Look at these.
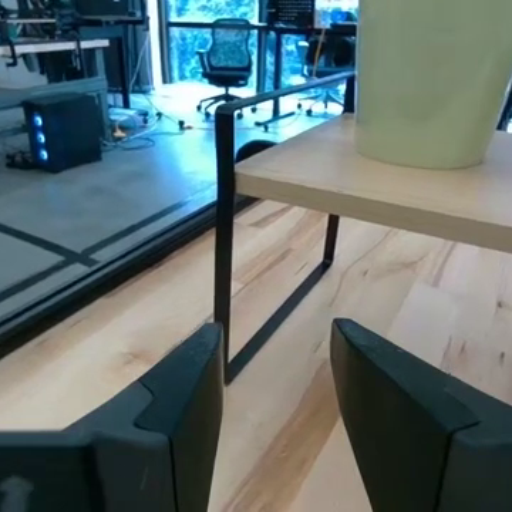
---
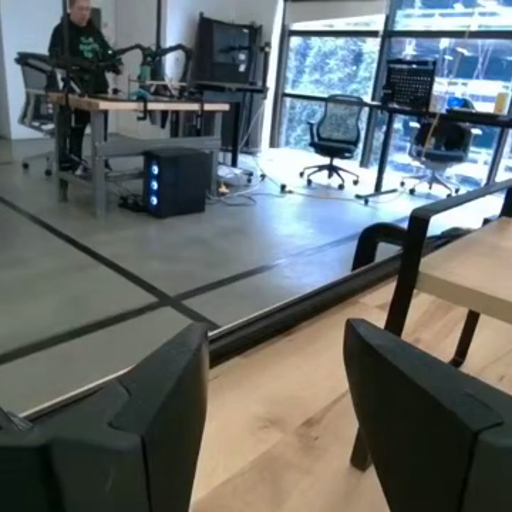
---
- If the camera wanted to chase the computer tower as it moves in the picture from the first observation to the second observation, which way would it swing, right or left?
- Right
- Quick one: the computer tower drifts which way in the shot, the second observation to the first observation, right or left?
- Left
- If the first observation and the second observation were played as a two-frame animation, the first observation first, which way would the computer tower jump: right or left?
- Right
